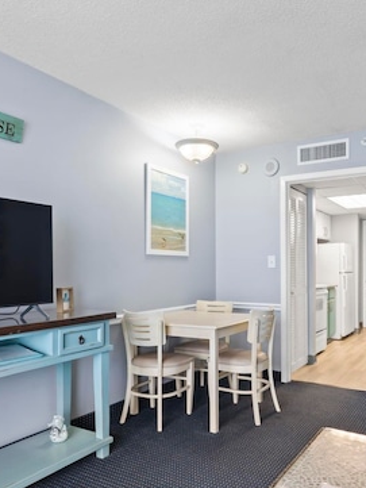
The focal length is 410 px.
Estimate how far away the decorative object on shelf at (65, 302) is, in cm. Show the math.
Edge pixels: (64, 286), (65, 314)
Actual size ≈ 18.7 cm
Size in the image = √((65 - 64)² + (314 - 286)²) = 28 px
Distance from the camera = focal length × actual size / size in the image = 410 × 18.7 / 28 = 273.8 cm
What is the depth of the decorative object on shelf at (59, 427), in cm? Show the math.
Edge pixels: (58, 414), (58, 443)
Actual size ≈ 18.2 cm
Size in the image = 443 - 414 = 29 px
Distance from the camera = focal length × actual size / size in the image = 410 × 18.2 / 29 = 257.3 cm
